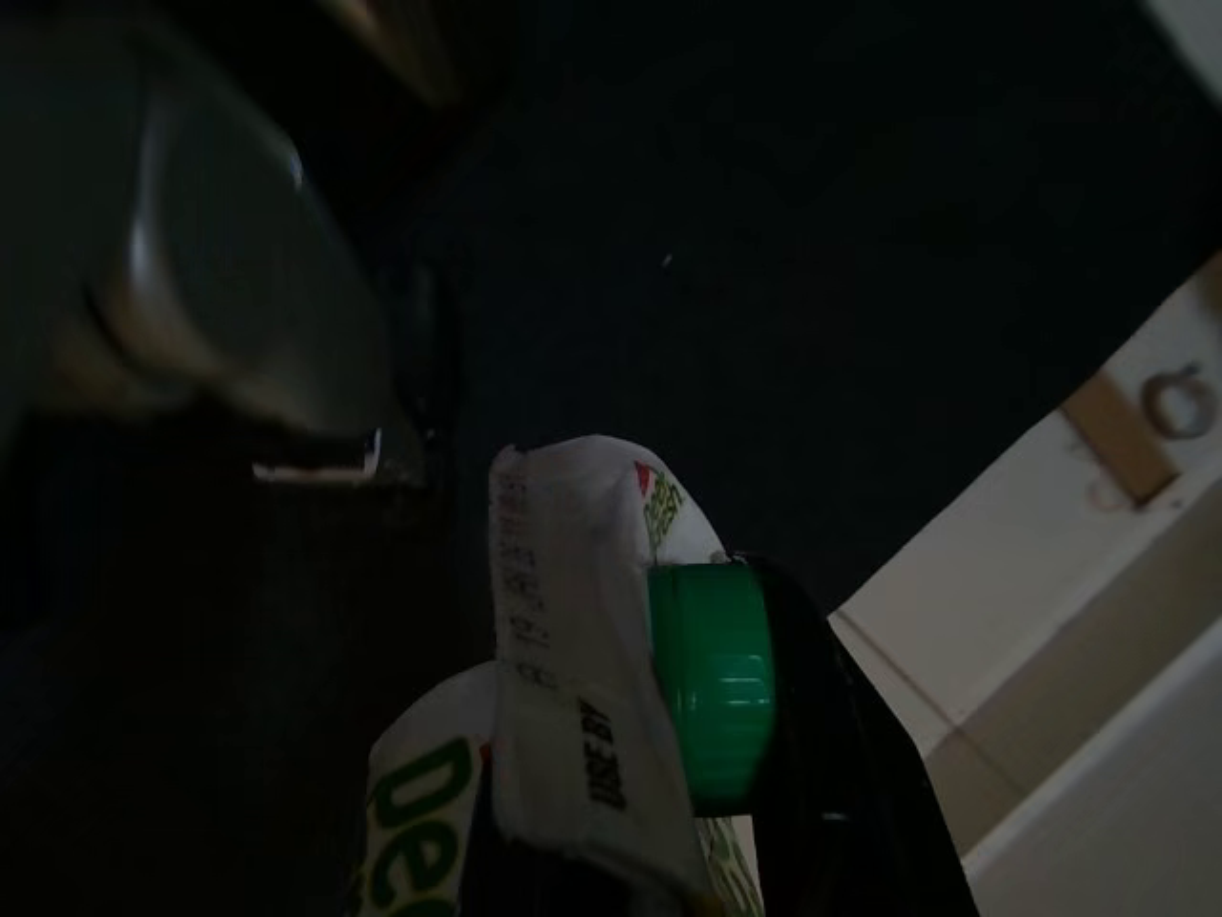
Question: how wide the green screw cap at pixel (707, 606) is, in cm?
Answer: 1.0 cm

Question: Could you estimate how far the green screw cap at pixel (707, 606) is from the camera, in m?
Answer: 0.075 m

